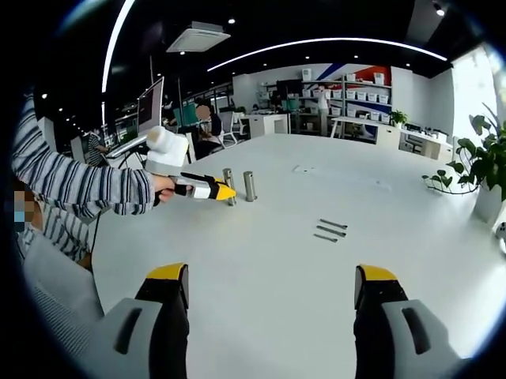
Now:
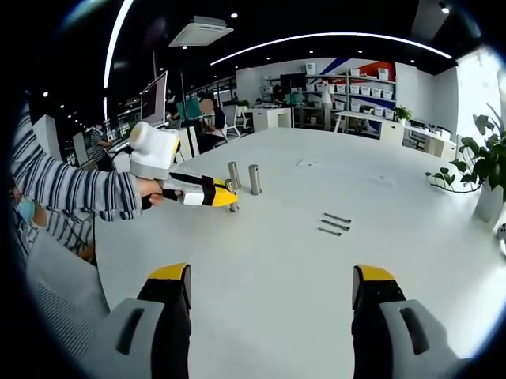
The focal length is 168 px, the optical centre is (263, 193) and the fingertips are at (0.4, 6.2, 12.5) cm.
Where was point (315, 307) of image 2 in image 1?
[311, 313]
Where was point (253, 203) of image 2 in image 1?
[248, 208]
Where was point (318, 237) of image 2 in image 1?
[314, 243]
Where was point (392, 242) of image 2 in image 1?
[389, 246]
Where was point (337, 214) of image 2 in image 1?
[334, 220]
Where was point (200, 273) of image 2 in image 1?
[198, 274]
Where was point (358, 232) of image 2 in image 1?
[354, 237]
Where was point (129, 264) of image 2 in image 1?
[125, 268]
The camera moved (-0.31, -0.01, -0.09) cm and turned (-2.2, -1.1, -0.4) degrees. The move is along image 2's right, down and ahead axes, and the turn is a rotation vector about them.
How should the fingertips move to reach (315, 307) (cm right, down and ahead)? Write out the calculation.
In image 1: (311, 313)
Lens distortion: too large to triangulate
Depth by eye: about 15.0 cm
Right of the camera: about 5.8 cm
Down from the camera: about 12.8 cm
From the fingertips = (right, down, depth) - fingertips = (5.8, 12.8, 15.0) - (0.4, 6.2, 12.5) = (5.4, 6.6, 2.5) cm
Would closing now pinch that exact spot? no
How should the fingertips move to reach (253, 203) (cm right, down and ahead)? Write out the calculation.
In image 1: (248, 208)
Lens distortion: small
Corrected for the turn = (248, 208) rotated by (2.2, 1.1, 0.4) degrees = (251, 201)
Parallax in x = 251 - 253 = -2 px, too small to triangulate
Depth by eye: about 34.1 cm
Right of the camera = (x - centre x) * depth / focal length = (253 - 263) * 34.1 / 168 = -2.0 cm
Down from the camera = (y - centre y) * depth / focal length = (203 - 193) * 34.1 / 168 = 2.0 cm
From the fingertips = (right, down, depth) - fingertips = (-2.0, 2.0, 34.1) - (0.4, 6.2, 12.5) = (-2.4, -4.2, 21.6) cm
Would closing now pinch that exact spot? no
